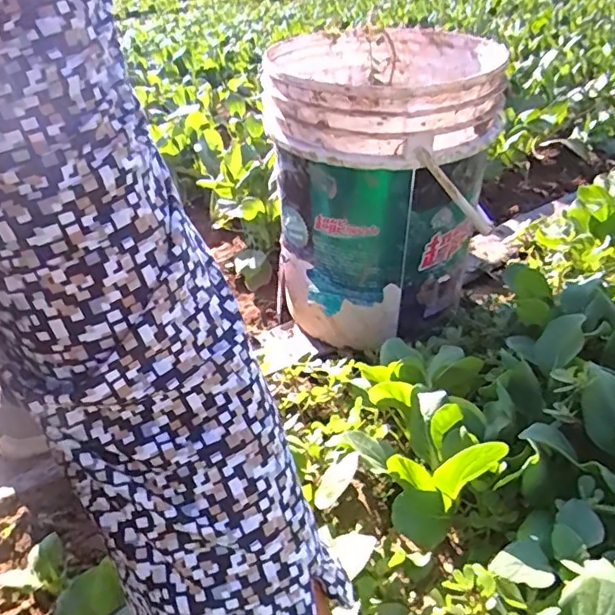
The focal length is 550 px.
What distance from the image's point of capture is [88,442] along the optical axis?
227 mm

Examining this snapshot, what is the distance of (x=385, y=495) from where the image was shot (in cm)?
53.4

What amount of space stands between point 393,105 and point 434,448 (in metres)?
0.335

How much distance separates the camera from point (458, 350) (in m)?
0.555

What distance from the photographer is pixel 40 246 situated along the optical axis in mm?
199

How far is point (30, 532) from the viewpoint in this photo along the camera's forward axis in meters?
0.524

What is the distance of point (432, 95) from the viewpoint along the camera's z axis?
1.817 ft

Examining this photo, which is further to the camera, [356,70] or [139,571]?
[356,70]

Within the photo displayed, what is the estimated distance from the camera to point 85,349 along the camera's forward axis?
216 mm

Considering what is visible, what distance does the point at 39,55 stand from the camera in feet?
0.620

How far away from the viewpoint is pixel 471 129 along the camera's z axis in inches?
23.86

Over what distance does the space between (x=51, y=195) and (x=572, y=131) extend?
1.461m

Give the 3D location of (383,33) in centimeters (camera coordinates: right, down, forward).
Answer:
(10.7, -38.3, 77.5)

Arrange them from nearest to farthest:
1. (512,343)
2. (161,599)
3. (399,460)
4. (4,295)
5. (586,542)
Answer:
(4,295) → (161,599) → (586,542) → (399,460) → (512,343)

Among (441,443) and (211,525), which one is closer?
(211,525)

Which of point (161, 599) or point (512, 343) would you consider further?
point (512, 343)

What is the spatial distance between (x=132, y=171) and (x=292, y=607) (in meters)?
0.190

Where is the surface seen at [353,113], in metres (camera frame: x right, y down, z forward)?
(0.048, -0.200, 0.571)

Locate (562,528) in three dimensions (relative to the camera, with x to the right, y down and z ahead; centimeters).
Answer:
(17.3, 15.0, 37.6)

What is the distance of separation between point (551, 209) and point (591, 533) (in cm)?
88.5

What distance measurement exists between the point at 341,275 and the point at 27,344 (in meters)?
0.514

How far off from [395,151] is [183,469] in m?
0.452

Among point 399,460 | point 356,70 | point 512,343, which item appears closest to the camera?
point 399,460
